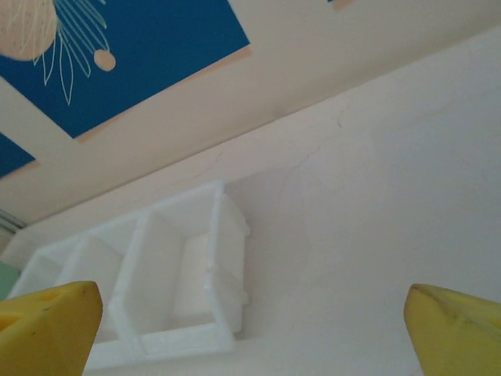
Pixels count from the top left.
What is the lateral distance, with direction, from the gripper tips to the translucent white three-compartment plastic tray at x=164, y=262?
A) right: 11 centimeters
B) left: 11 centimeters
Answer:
B) left: 11 centimeters
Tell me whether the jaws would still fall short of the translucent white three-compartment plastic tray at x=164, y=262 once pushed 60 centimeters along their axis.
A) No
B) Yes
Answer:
A) No
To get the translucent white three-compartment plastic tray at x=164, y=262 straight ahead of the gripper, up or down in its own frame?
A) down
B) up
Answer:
A) down
